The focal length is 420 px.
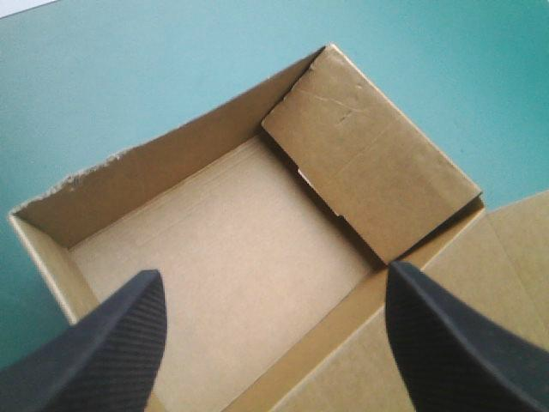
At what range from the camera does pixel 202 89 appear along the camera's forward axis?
0.448 meters

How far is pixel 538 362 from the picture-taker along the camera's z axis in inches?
2.73

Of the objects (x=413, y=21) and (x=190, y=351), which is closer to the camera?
(x=190, y=351)

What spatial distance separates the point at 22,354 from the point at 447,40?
560 millimetres

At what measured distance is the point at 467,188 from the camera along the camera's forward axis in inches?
12.73

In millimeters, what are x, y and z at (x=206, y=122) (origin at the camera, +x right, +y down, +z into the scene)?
(-50, -48, 327)

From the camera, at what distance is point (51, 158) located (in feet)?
1.272

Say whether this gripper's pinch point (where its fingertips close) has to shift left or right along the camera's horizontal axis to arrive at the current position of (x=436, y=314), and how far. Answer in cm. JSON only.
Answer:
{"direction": "right", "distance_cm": 3.2}

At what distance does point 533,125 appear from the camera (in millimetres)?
510

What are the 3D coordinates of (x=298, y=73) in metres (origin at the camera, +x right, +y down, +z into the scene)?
(0.023, -0.095, 0.361)

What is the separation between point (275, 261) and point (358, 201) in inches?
3.63

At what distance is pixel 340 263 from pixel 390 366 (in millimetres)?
130

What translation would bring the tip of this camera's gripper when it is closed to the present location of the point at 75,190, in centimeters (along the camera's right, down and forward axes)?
(-13.2, -2.7, 16.6)

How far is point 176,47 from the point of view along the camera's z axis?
0.464m

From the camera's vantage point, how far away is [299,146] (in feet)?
1.271

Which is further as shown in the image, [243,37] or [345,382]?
[243,37]

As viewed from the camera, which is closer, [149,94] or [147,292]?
[147,292]

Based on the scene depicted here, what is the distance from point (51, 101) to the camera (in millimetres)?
411

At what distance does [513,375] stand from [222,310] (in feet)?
1.026

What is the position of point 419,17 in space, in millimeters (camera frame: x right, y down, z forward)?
(191, -216, 552)

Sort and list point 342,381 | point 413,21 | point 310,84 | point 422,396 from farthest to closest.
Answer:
point 413,21 > point 310,84 > point 342,381 > point 422,396

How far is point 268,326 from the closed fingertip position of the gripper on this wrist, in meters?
0.256

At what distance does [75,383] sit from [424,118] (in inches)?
18.63

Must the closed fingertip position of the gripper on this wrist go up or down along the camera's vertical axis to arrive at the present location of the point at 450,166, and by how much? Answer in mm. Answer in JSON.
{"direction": "up", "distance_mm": 46}

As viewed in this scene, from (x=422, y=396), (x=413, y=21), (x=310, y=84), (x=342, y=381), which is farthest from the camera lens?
(x=413, y=21)

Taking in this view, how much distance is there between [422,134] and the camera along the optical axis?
33.1cm

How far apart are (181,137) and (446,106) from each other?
1.081 ft
